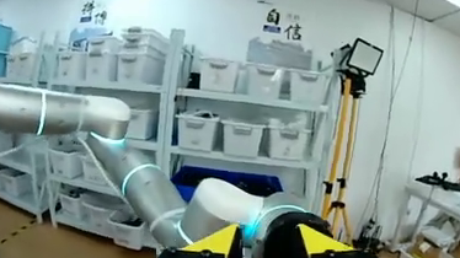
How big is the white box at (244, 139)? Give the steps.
Real size ≈ 24.8 cm
Edges: (223, 137), (260, 141)
Apparent size = sqrt((260 - 223)^2 + (141 - 137)^2) = 37 px
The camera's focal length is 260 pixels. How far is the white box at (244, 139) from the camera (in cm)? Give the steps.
Depth = focal length * real size / apparent size = 260 * 24.8 / 37 = 174.3 cm
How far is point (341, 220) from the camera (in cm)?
249.1
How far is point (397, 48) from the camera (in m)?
2.45
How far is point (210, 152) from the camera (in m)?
1.77
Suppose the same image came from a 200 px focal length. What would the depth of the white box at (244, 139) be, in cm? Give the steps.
Depth = focal length * real size / apparent size = 200 * 24.8 / 37 = 134.1 cm
